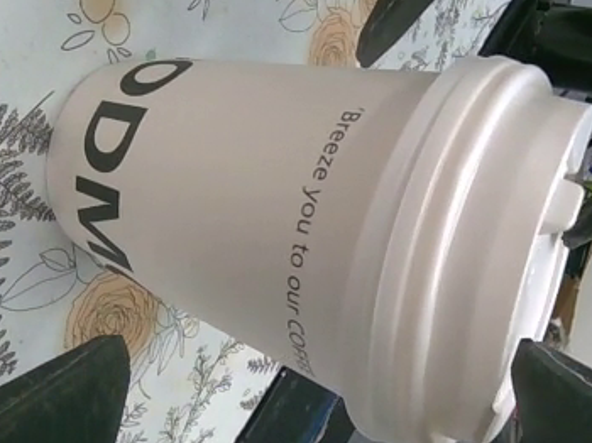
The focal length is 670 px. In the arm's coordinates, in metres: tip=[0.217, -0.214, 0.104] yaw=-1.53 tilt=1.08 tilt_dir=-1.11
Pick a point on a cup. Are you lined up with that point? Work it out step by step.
Cup: at (364, 224)
Going straight down, the gripper lands at: (209, 313)
Offset right in the image ≈ -0.007 m (as if seen from straight overhead; perspective puts the point's pixel right of the landing spot)
Offset up in the image ≈ 0.038 m
Image right, in the arm's axes = (cos(yaw), sin(yaw)) = (cos(-1.53), sin(-1.53)) = (0.041, -0.999)
Image up, in the arm's axes = (-sin(yaw), cos(yaw)) = (0.999, 0.041)
Move = offset right × image right + offset up × image up = -0.007 × (0.041, -0.999) + 0.038 × (0.999, 0.041) = (0.038, 0.009) m
Goal = tip + move = (0.217, -0.214) + (0.038, 0.009) = (0.255, -0.205) m
Length of the move = √(0.038² + 0.009²) = 0.039 m
Lined up (within 0.02 m)? 0.039 ≥ 0.02, so no
